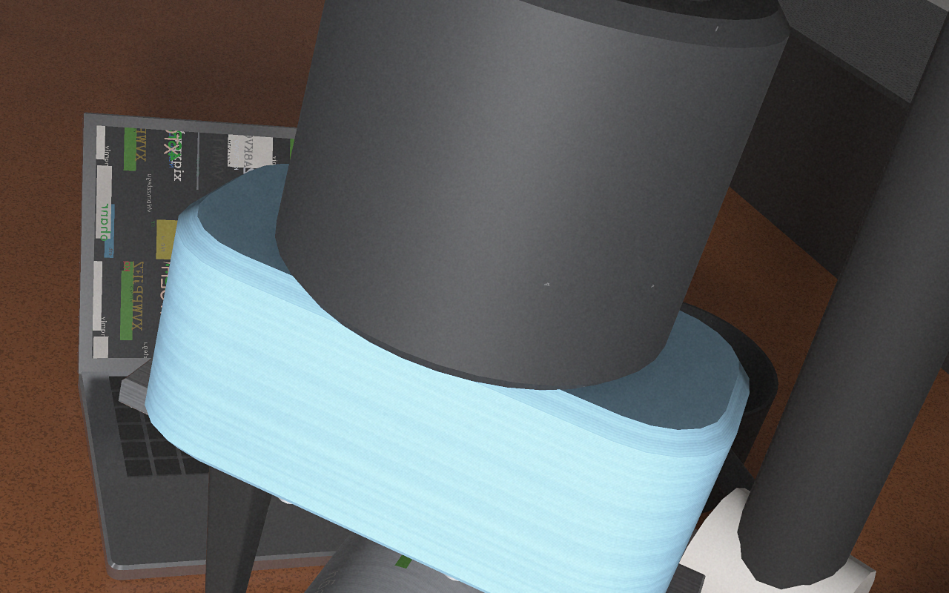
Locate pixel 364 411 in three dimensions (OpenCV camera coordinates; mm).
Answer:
(-19, 19, 215)

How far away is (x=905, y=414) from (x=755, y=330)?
2.319ft

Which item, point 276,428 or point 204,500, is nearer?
point 276,428

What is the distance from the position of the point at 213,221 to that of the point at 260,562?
1.985 ft

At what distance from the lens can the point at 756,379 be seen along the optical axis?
1001mm

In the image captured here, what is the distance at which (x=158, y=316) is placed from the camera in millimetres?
932

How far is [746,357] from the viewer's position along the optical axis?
1014 mm

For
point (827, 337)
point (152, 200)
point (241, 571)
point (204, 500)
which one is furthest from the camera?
point (152, 200)

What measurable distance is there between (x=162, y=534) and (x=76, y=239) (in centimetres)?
38.7

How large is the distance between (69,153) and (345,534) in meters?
0.573

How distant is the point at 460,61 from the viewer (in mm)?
176

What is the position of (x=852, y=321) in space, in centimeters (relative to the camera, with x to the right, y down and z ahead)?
(15.5, 1.0, 52.0)

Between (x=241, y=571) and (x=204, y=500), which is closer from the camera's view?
(x=241, y=571)

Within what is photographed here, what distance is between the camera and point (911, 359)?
0.515 metres

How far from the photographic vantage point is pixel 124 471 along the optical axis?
2.728 feet

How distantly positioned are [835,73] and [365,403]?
4.133 feet

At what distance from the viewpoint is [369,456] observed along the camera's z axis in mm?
219

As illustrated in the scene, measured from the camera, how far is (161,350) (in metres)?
0.231

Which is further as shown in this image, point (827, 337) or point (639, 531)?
point (827, 337)

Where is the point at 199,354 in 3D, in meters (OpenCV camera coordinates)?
(-0.048, 0.010, 0.223)

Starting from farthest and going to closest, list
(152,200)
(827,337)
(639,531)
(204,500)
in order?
(152,200) > (204,500) > (827,337) > (639,531)

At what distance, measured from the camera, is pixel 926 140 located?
0.477m

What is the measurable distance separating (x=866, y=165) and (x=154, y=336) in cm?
78.5
